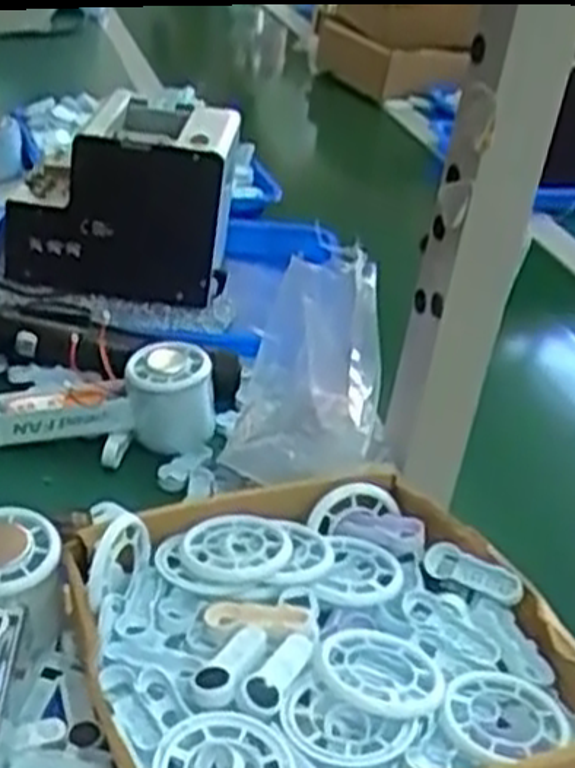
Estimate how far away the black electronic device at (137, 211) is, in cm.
97.8
